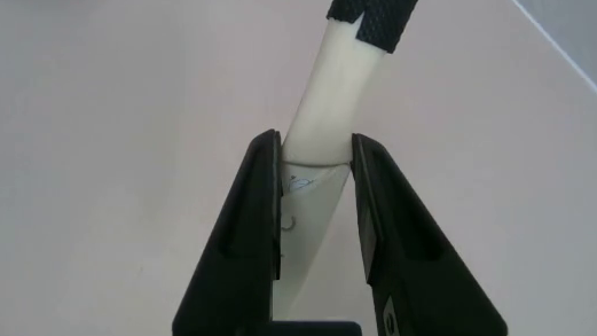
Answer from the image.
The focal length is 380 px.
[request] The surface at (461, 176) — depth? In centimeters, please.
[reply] about 34 centimeters
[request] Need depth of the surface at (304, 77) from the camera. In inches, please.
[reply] about 12 inches
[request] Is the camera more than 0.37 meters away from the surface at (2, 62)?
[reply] no
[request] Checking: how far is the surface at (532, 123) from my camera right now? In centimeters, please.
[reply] about 39 centimeters
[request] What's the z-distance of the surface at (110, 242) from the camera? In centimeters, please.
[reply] about 24 centimeters
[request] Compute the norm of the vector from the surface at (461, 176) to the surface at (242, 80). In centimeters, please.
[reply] about 21 centimeters
